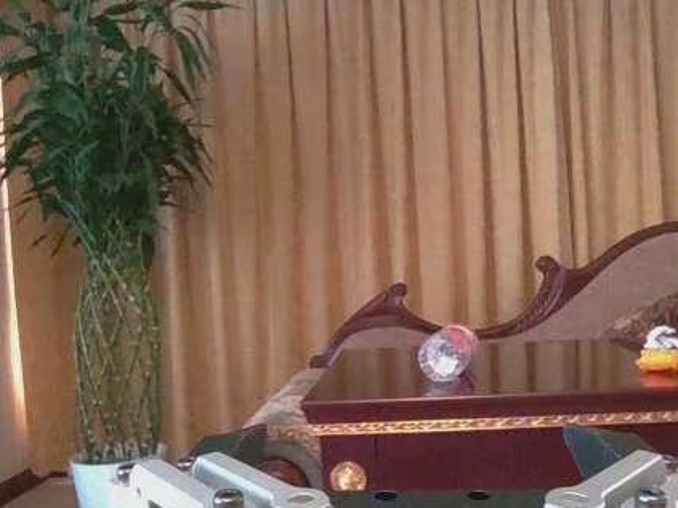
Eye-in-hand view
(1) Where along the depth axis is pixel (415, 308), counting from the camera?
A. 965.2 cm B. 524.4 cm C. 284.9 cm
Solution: C
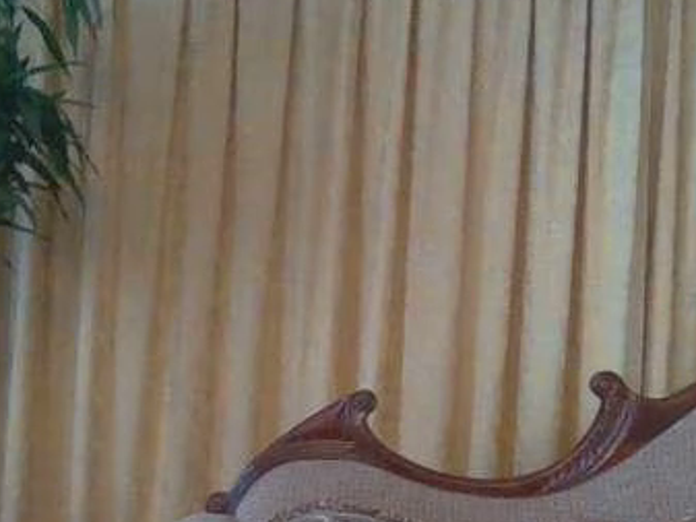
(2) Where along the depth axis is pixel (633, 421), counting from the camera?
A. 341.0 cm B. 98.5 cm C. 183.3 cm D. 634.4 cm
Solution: C
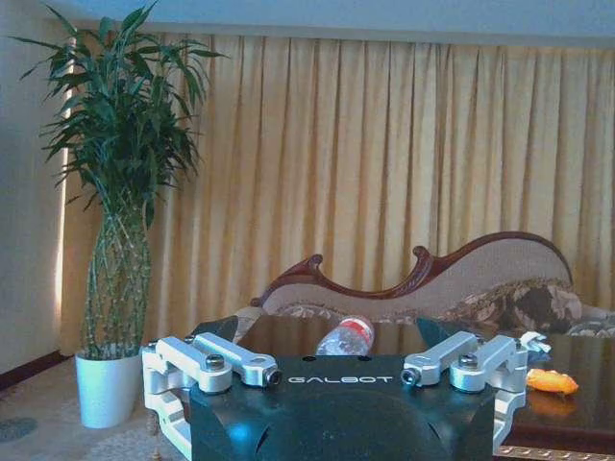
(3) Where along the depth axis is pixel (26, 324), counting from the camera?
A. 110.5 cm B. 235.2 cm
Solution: B
